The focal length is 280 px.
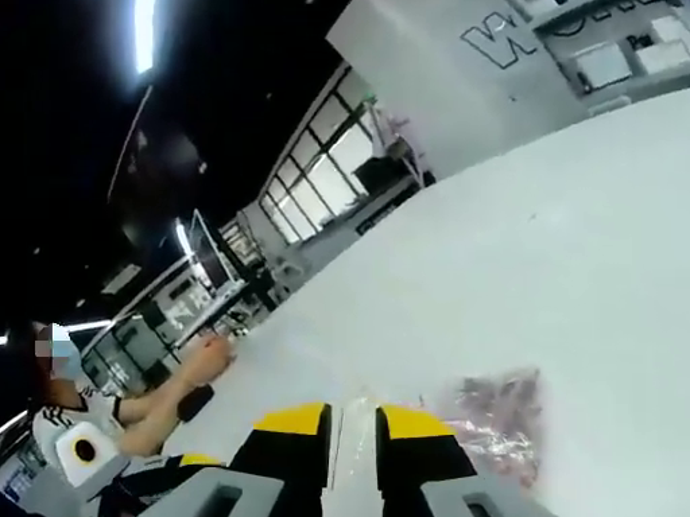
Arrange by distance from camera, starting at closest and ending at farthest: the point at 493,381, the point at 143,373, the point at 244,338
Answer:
the point at 493,381 → the point at 244,338 → the point at 143,373

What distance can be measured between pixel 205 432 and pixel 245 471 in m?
0.393

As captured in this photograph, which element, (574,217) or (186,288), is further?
(186,288)

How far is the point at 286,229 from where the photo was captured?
5.476 metres

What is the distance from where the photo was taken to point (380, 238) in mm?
829

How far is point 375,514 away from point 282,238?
5.442 m

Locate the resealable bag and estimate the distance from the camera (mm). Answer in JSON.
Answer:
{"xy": [496, 414], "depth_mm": 131}

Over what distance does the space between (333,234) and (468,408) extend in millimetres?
2738

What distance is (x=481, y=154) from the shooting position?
87.06 inches

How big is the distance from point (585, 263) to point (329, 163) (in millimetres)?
4358

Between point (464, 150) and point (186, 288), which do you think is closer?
point (464, 150)

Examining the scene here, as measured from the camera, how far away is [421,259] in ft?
1.500

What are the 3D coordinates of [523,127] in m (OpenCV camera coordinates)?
(1.488, -1.123, 1.868)

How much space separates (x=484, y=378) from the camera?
162mm

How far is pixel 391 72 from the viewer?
2234mm

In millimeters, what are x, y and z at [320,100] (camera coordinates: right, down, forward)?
(-350, -2256, 3604)

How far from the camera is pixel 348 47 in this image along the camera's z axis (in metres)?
2.292

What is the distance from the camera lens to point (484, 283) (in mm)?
268
